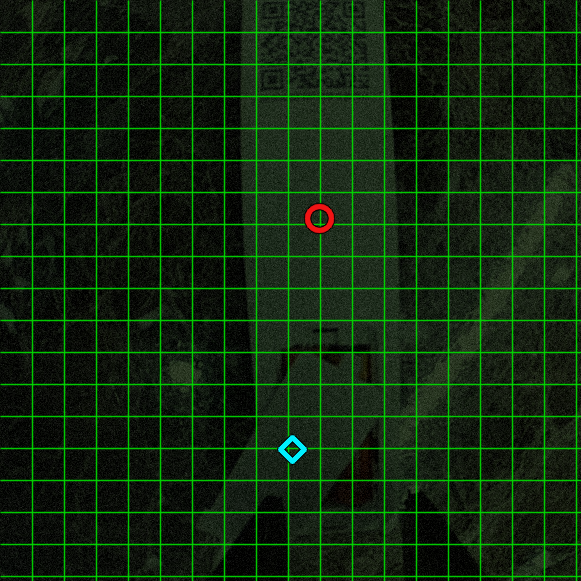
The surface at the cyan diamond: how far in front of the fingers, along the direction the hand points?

0.4 inches.

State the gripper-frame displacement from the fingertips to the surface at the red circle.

Left by 0.3 inches, up by 2.5 inches and forward by 1.1 inches.

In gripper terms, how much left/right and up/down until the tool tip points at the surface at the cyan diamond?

Left by 0.5 inches and up by 0.5 inches.

